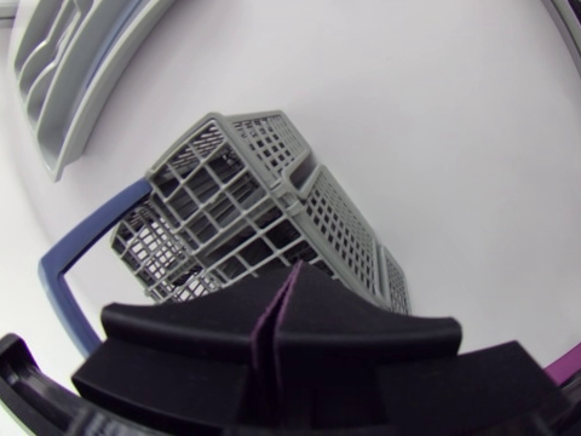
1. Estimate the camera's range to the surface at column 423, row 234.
Approx. 9.7 inches
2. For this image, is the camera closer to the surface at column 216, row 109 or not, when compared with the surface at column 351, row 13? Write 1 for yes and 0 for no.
0
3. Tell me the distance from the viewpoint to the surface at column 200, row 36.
Approx. 8.5 inches
